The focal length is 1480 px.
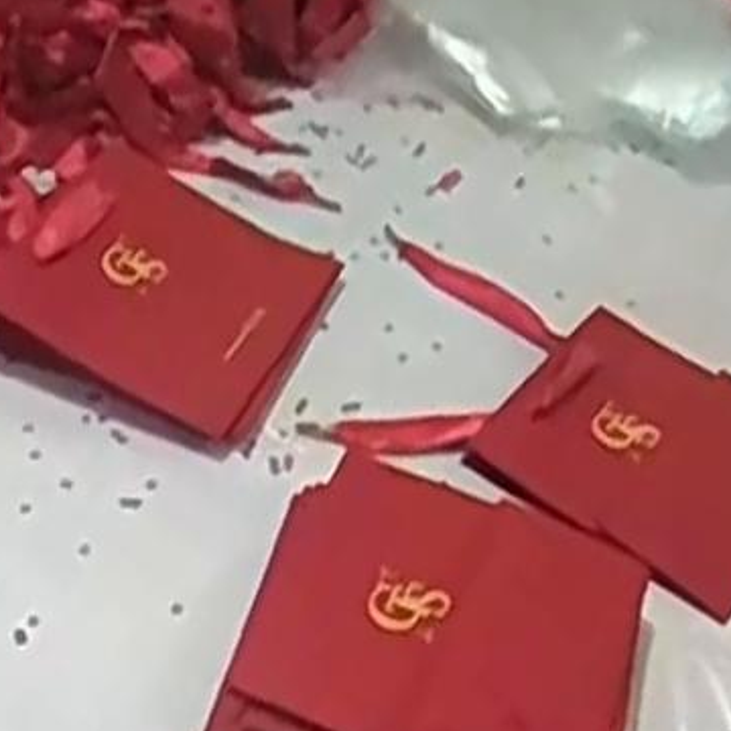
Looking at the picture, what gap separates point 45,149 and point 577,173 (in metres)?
0.32

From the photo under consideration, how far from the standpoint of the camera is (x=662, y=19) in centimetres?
93.9

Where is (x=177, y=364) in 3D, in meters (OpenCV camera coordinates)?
(-0.091, 0.000, 0.709)

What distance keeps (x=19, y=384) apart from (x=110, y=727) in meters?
0.20

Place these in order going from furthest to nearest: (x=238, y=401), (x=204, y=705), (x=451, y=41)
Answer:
1. (x=451, y=41)
2. (x=238, y=401)
3. (x=204, y=705)

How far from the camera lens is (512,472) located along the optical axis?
71.0 centimetres

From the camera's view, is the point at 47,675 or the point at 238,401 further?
the point at 238,401

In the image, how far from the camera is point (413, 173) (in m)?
0.89

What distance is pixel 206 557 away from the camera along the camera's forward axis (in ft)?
2.16

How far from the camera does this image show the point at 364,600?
608 mm

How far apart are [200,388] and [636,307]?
0.880 ft

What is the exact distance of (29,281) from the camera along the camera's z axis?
0.71 meters

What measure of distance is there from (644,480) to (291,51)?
0.37 m

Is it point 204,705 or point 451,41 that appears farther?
point 451,41

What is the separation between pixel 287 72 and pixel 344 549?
1.299 ft

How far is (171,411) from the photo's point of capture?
697 mm

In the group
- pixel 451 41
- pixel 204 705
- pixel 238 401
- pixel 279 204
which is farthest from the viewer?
pixel 451 41

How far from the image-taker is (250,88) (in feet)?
2.93

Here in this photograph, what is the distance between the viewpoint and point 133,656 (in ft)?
2.02

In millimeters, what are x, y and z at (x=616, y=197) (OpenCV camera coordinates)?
(149, -100, 899)

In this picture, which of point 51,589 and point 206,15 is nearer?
point 51,589

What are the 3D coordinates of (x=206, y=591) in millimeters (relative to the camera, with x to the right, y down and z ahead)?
(-69, 99, 642)

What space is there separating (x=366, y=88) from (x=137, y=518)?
397mm
